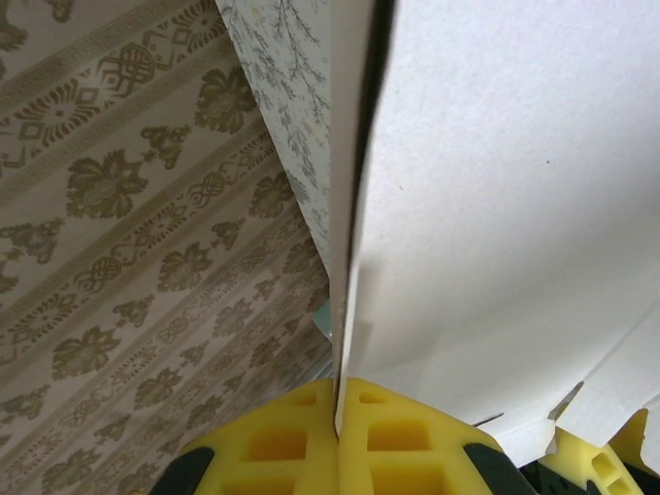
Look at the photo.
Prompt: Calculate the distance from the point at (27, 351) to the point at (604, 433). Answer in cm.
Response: 46.1 cm

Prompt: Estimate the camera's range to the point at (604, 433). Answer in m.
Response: 0.196 m

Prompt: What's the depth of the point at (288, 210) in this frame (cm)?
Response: 53.9 cm

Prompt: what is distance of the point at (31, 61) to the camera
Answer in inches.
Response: 10.6 in

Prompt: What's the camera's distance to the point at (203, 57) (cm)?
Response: 34.8 cm

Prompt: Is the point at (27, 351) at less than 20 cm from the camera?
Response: Nope

